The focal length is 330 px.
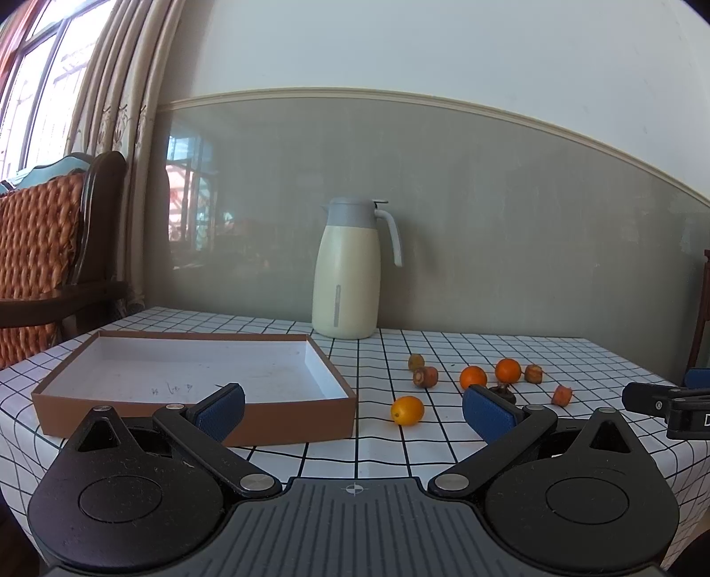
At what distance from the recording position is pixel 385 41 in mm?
687

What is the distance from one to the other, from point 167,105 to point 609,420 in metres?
1.064

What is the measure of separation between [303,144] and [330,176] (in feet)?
0.360

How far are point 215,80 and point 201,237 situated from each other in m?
0.462

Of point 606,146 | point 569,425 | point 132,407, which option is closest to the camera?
point 569,425

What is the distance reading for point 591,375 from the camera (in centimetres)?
50.9

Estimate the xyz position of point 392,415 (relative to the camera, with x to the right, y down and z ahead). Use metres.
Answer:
(0.041, 0.118, 0.350)

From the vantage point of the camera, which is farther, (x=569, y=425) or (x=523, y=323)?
(x=523, y=323)

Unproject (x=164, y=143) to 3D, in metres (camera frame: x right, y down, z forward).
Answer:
(-0.527, -0.453, 0.729)

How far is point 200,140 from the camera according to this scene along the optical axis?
2.394 ft

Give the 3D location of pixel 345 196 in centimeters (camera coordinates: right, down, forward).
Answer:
(-2.3, -26.1, 75.4)

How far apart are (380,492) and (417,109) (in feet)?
2.790

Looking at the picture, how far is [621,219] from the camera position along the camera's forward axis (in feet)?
2.425

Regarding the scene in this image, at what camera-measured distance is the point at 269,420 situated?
0.286 m

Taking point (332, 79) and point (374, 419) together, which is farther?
point (332, 79)

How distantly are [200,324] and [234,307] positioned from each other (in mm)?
145

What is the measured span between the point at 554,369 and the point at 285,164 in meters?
0.745

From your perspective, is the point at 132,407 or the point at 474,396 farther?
the point at 132,407

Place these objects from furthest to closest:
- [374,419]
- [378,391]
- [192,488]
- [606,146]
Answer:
[606,146]
[378,391]
[374,419]
[192,488]

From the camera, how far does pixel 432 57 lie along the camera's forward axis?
2.278ft

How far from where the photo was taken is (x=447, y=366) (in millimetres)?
548

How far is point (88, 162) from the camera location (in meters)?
0.614

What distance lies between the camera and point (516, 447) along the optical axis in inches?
2.80
